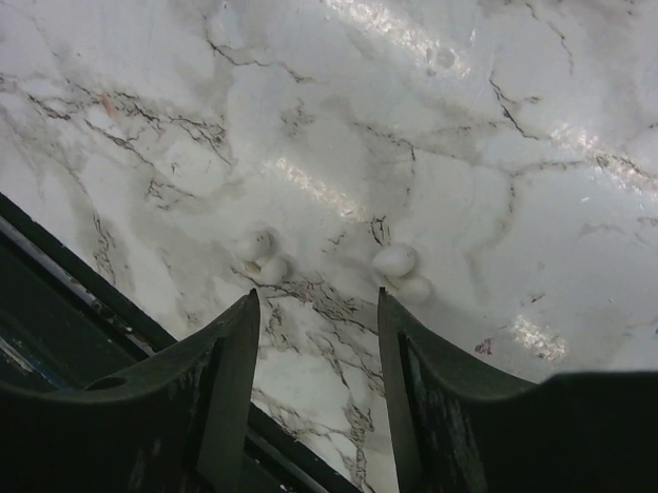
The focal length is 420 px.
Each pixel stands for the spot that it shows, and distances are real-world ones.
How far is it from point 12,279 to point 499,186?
0.983 ft

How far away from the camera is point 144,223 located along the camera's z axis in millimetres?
225

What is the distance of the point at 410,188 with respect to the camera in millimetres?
175

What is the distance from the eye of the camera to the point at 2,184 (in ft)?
0.834

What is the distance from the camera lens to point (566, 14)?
144mm

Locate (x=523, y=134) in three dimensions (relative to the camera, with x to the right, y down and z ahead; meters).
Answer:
(0.074, -0.043, 0.156)

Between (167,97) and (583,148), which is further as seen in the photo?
(167,97)

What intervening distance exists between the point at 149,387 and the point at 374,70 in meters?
0.146

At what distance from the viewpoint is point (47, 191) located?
0.243m

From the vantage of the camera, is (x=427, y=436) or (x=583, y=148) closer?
(x=427, y=436)

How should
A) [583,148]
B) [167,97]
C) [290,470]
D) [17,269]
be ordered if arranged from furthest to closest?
[17,269]
[290,470]
[167,97]
[583,148]

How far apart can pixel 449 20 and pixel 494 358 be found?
0.140m

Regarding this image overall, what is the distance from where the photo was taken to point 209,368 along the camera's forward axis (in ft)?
0.296

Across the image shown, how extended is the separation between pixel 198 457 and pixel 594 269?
154 mm

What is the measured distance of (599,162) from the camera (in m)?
0.150

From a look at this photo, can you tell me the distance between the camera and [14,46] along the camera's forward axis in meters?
0.227

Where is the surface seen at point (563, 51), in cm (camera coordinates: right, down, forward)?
(8.4, -7.0, 14.6)

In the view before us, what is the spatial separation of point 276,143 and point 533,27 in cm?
11.1

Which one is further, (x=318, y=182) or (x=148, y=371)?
(x=318, y=182)

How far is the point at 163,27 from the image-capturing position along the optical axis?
195mm

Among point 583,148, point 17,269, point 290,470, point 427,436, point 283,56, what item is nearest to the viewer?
point 427,436

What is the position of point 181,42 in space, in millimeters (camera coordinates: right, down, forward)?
(-69, -95, 194)

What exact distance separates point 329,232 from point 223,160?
6.3 cm
